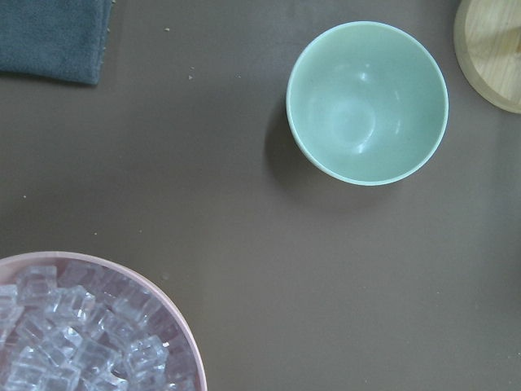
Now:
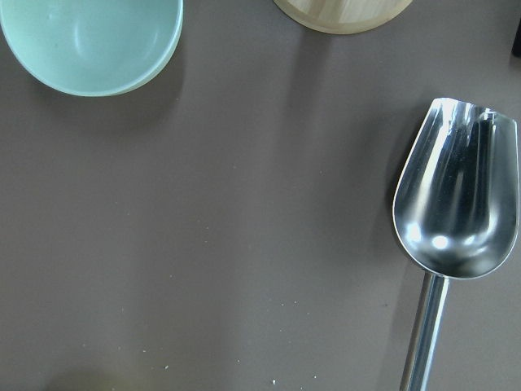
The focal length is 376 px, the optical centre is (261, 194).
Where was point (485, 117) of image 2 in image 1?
out of view
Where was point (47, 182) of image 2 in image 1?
[288, 264]
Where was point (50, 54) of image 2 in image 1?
[312, 147]
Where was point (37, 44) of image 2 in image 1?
[306, 140]
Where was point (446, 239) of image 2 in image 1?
out of view
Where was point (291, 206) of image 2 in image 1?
[508, 265]
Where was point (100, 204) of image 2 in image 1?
[339, 280]
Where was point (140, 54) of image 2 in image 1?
[375, 141]
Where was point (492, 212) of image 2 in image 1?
out of view
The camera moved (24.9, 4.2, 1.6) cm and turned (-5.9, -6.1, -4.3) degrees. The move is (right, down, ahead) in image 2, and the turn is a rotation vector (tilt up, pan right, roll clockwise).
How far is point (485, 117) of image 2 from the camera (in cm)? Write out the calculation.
Same point in image 1: out of view, so can't triangulate
Estimated depth ≈ 31.0 cm
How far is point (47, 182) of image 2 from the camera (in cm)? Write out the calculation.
Same point in image 1: (288, 264)
Lens distortion: small
Without the rotation = (288, 264) rotated by (5.9, 6.1, 4.3) degrees = (324, 229)
Parallax in x = 324 - 47 = 277 px
Pixels from centre = 324 - 261 = 63 px
Depth = (focal length * move right - pixels from centre * move ahead) / parallax = (376 * 24.9 - 63 * 1.6) / 277 = (9362.4 - 100.8) / 277 = 9261.6 / 277 = 33.4 cm
